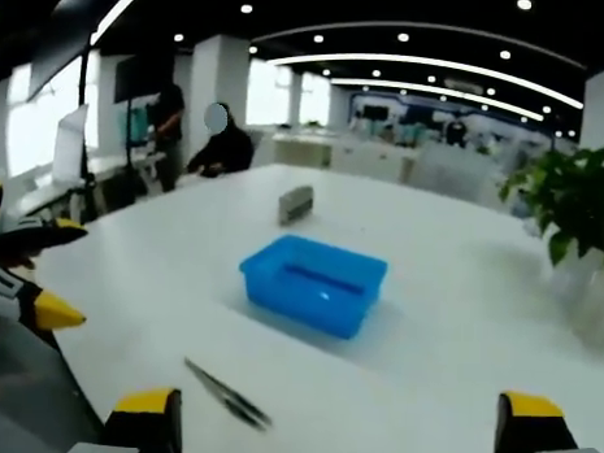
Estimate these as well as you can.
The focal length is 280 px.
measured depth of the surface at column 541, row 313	0.3 metres.
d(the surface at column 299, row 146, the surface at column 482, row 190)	2.5 metres.
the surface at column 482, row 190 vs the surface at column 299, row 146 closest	The surface at column 482, row 190.
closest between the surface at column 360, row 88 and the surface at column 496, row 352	The surface at column 496, row 352.
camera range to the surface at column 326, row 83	5.3 metres.
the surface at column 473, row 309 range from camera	0.3 metres.
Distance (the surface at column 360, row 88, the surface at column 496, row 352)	5.7 metres.
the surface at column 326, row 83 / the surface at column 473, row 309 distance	5.9 metres.
